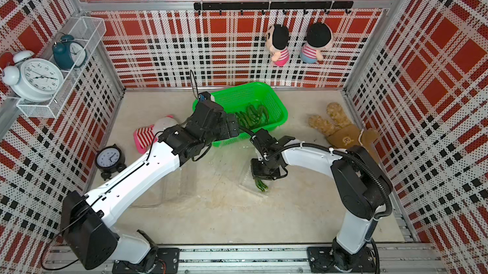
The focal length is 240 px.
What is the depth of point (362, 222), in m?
0.53
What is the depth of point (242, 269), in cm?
74.2
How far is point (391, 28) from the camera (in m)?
0.96
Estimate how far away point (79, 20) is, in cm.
87.9
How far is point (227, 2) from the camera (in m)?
0.91
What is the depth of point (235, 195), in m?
0.89
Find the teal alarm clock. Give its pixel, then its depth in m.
(68, 53), 0.725 m
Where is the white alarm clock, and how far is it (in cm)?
(30, 79), 62.3 cm
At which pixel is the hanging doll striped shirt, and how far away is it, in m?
(319, 36), 0.940 m
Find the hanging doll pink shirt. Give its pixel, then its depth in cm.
(277, 36), 93.6 cm
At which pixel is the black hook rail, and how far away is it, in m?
(240, 6), 0.901 m
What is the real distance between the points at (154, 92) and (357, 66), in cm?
101.4
